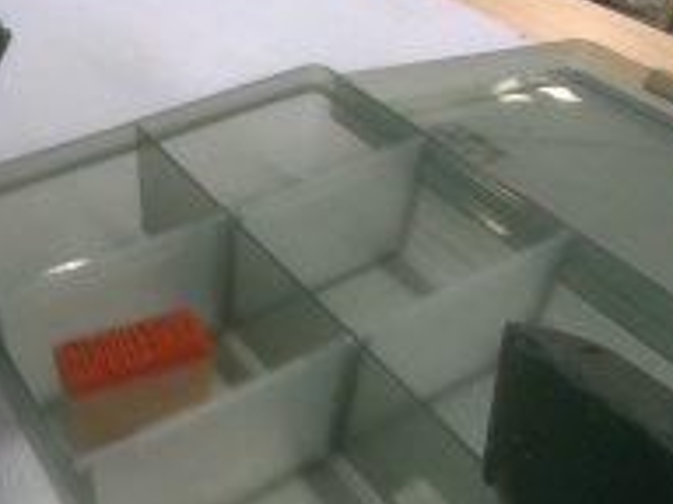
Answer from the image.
The organiser box at pixel (345, 425) appears at a camera distance of one hundred seventy-six millimetres.
The direct distance between the organiser box at pixel (345, 425) and the spot at (219, 131) works out to one hundred one millimetres.
The image puts the spot at (618, 481) at a depth of seventy-eight millimetres.
